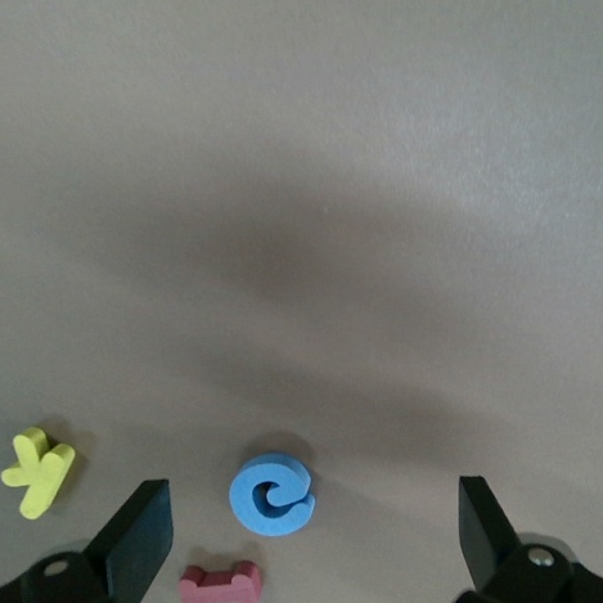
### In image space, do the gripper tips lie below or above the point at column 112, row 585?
Above.

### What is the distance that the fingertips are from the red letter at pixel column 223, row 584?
74 mm.

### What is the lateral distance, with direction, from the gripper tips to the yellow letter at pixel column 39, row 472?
110 mm to the left.

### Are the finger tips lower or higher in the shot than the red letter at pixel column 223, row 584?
Higher.

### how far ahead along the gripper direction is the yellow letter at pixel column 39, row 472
Approx. 29 mm.

